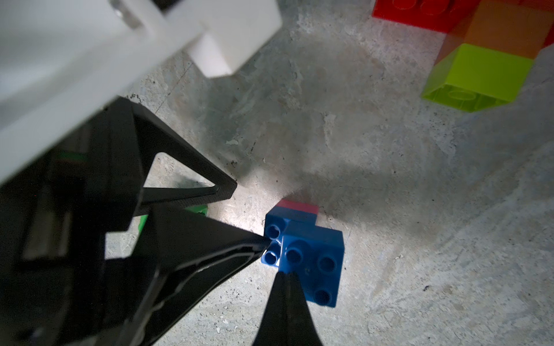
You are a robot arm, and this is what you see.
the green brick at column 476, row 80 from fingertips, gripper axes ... Right by 9.9 cm, up by 8.2 cm, forward by 4.8 cm
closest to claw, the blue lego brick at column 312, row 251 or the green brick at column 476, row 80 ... The blue lego brick
